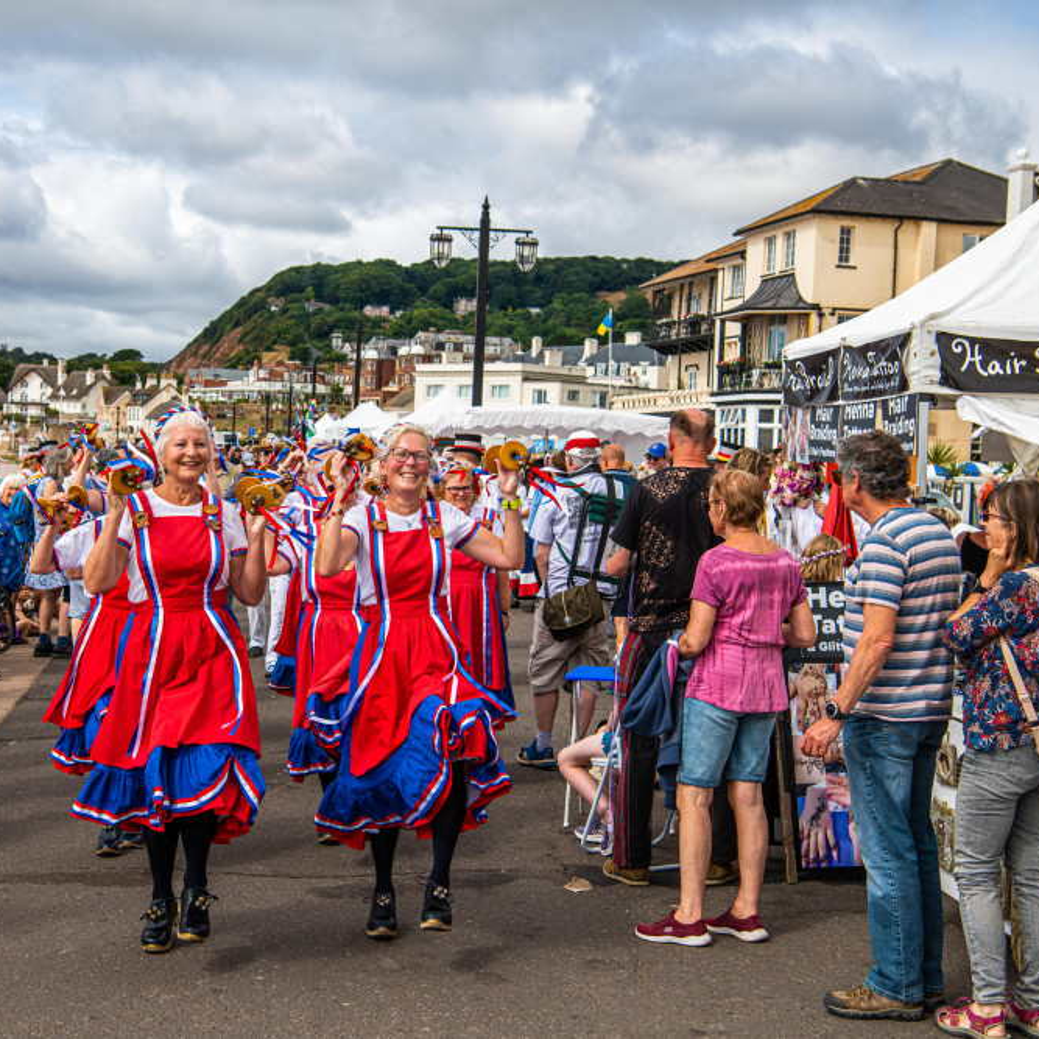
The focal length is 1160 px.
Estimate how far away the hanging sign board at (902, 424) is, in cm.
713.7
